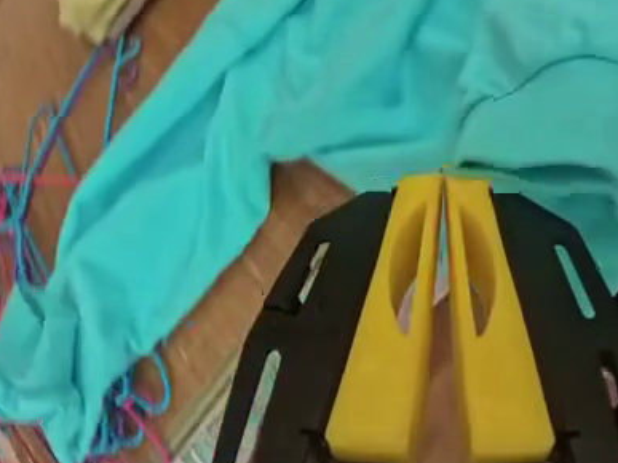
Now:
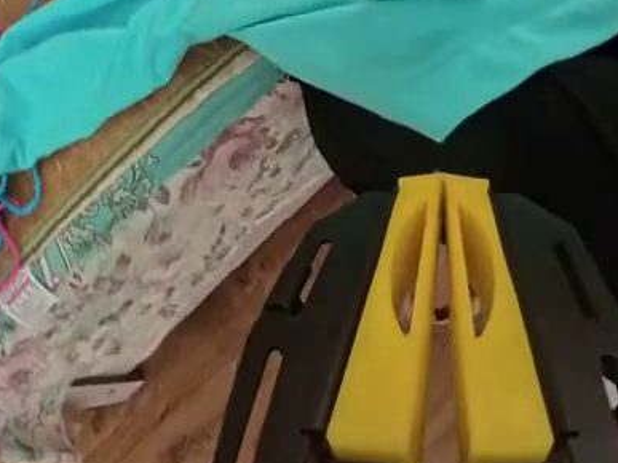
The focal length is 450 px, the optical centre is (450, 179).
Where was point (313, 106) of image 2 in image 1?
hidden
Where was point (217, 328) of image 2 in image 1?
hidden
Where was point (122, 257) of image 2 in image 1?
hidden
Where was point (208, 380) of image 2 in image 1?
hidden
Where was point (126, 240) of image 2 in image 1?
hidden
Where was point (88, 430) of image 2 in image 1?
out of view
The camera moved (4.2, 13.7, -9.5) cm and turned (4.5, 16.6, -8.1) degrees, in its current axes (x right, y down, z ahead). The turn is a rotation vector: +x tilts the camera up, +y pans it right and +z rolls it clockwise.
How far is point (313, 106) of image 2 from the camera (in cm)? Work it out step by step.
Same point in image 1: hidden, so can't triangulate
Estimated depth ~ 42.3 cm
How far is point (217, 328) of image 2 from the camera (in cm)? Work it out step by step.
Same point in image 1: hidden, so can't triangulate
Estimated depth ~ 79.0 cm
